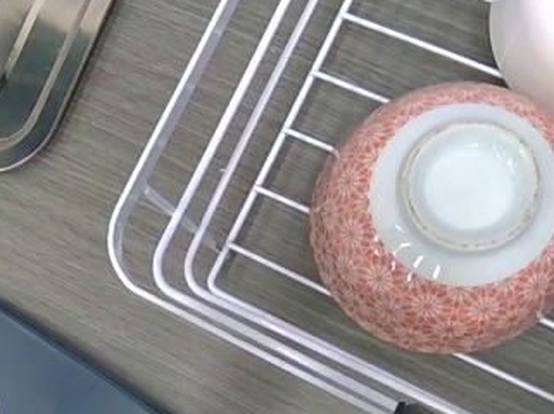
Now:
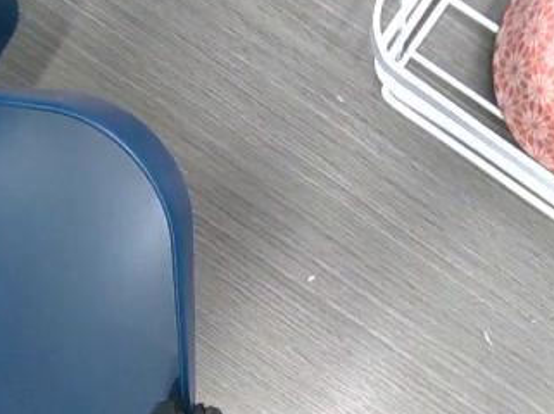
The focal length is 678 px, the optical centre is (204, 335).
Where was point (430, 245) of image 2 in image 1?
out of view
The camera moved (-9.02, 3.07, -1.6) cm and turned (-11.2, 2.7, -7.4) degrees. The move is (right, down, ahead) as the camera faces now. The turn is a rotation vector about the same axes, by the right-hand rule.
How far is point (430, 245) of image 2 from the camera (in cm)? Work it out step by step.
Same point in image 1: out of view, so can't triangulate
Depth: about 34.3 cm
